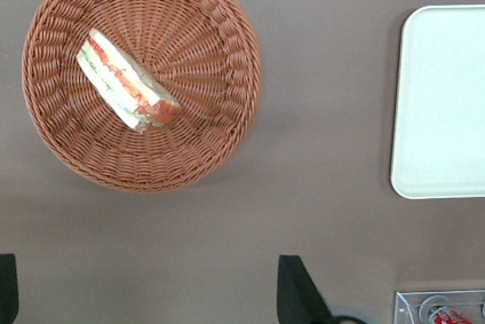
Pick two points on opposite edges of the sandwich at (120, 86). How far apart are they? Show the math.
Actual size ≈ 5.6 cm
Opposite edges: (105, 102), (139, 67)
Apparent size = sqrt((139 - 105)^2 + (102 - 67)^2) = 49 px
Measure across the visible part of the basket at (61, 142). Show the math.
Actual size ≈ 29.1 cm
Opposite edges: (22, 72), (261, 72)
Apparent size = 261 - 22 = 239 px
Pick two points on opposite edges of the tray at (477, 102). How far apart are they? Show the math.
Actual size ≈ 26.8 cm
Opposite edges: (468, 5), (468, 197)
Apparent size = 197 - 5 = 192 px
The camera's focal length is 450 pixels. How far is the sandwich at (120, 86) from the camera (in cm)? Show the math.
Depth = focal length * actual size / apparent size = 450 * 5.6 / 49 = 51.4 cm
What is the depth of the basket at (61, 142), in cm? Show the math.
Depth = focal length * actual size / apparent size = 450 * 29.1 / 239 = 54.8 cm
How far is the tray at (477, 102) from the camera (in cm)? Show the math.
Depth = focal length * actual size / apparent size = 450 * 26.8 / 192 = 62.8 cm
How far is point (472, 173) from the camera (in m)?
0.623
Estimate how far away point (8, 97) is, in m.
0.601
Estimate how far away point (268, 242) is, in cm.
64.7
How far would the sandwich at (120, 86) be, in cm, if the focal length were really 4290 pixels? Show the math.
Depth = focal length * actual size / apparent size = 4290 * 5.6 / 49 = 490.3 cm
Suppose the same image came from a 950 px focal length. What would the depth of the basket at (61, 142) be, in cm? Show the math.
Depth = focal length * actual size / apparent size = 950 * 29.1 / 239 = 115.7 cm
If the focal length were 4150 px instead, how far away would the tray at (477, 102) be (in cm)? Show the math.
Depth = focal length * actual size / apparent size = 4150 * 26.8 / 192 = 579.3 cm
